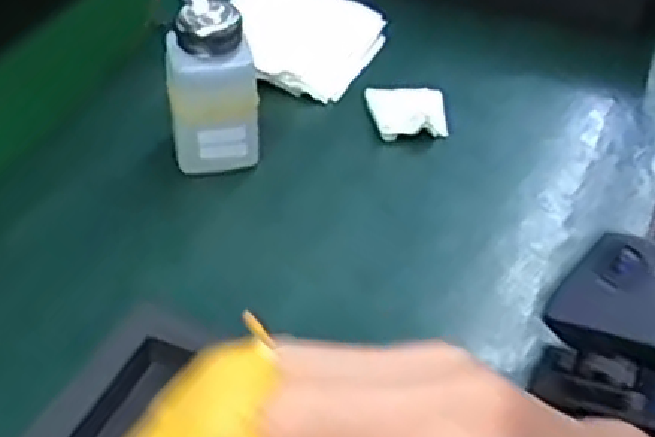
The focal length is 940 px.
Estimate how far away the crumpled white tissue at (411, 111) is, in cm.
65.9
